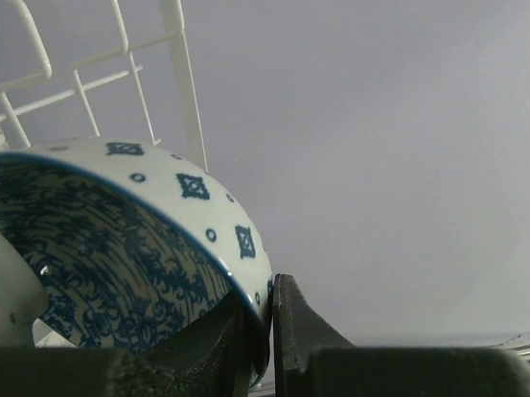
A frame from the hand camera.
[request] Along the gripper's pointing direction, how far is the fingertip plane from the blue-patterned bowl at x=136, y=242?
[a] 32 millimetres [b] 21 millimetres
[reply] [b]
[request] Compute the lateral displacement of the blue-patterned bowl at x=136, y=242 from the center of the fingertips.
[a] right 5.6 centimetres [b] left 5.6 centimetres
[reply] [b]
